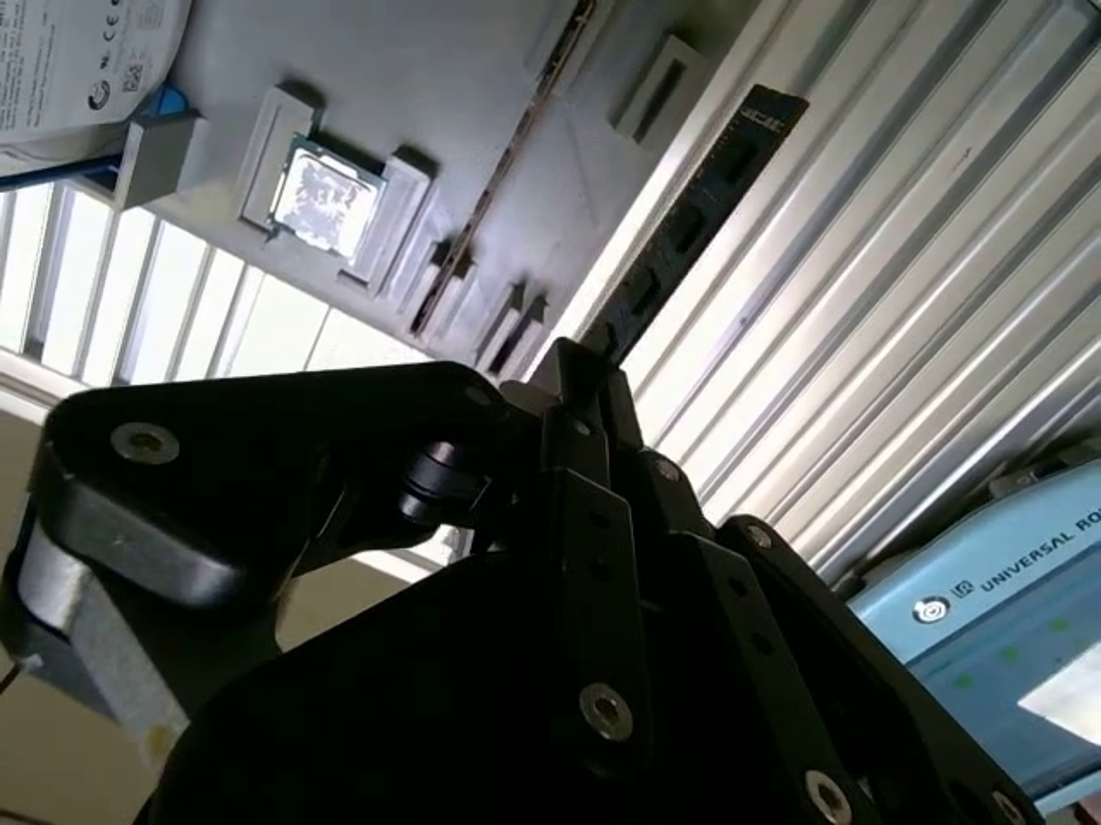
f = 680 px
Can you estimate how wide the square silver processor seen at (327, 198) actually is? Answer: ~3.6 cm
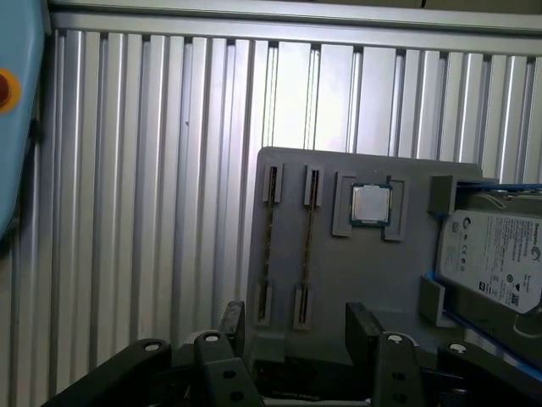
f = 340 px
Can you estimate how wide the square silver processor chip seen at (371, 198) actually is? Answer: ~3.3 cm
